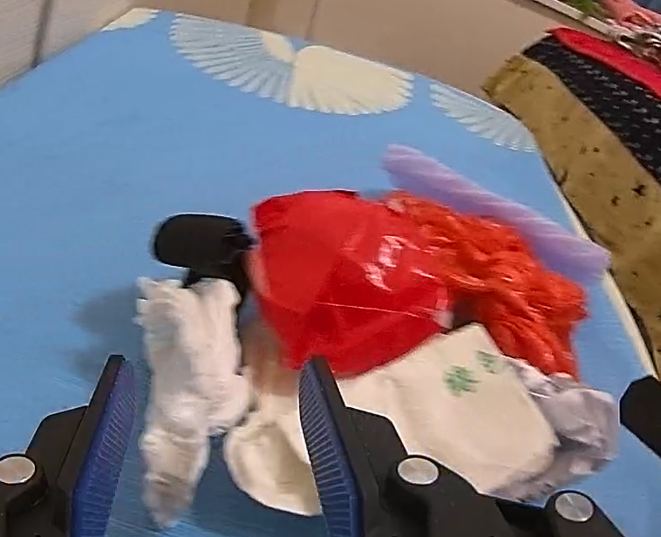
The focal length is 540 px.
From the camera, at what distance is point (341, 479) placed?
0.285 feet

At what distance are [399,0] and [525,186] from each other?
128.1cm

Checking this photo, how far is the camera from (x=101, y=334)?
19.9 centimetres

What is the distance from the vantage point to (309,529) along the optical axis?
0.165 m

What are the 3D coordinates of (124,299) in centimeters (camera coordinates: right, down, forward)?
(-8.8, 1.4, 21.8)

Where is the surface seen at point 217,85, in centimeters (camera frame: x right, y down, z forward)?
(-9.6, -16.2, 44.8)

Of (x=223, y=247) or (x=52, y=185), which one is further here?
(x=52, y=185)

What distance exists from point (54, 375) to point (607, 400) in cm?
20.7

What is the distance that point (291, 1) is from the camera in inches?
58.75

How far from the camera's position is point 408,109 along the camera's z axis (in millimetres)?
533

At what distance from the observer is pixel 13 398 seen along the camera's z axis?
0.528 feet

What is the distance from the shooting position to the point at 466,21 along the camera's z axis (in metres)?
1.540

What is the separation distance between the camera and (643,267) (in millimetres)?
613

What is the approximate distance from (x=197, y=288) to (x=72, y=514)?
11.8 cm

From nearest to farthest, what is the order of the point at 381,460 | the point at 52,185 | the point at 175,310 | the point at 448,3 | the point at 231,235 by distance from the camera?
the point at 381,460
the point at 175,310
the point at 231,235
the point at 52,185
the point at 448,3

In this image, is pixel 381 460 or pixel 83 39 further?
pixel 83 39

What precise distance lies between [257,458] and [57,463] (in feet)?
0.281

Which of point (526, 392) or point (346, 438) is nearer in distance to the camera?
point (346, 438)

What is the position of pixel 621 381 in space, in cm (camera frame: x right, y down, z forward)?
(16.8, 6.4, 26.9)

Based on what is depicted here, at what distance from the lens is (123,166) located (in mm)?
297

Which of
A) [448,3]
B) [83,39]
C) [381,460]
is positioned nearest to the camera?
[381,460]

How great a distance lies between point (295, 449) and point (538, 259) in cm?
18.4

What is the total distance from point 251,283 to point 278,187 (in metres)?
0.144
